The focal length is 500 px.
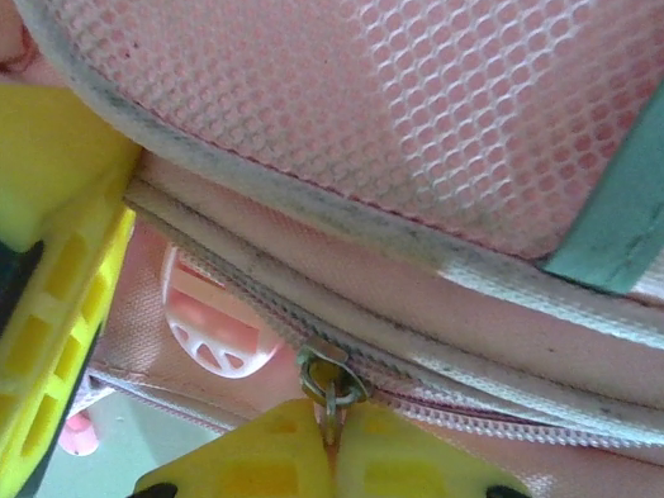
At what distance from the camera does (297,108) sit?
7.4cm

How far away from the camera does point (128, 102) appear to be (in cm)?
7.7

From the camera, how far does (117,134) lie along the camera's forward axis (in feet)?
0.277

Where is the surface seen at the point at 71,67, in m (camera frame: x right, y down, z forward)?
(-0.040, -0.028, 0.075)

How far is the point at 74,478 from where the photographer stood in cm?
17.8

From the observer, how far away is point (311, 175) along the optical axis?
0.253ft

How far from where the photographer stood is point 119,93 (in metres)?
0.076

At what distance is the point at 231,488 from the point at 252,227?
4.1cm

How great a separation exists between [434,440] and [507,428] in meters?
0.028

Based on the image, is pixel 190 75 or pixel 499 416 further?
pixel 499 416

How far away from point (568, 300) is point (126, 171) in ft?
0.242

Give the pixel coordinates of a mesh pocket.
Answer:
(428, 88)

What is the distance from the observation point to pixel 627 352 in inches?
3.16

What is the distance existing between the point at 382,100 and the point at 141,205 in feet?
0.155

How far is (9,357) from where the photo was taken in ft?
0.204

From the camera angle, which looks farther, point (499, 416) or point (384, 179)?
point (499, 416)

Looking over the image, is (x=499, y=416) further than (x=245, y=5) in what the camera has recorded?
Yes

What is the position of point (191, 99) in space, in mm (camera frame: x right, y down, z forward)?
(-21, -23, 76)
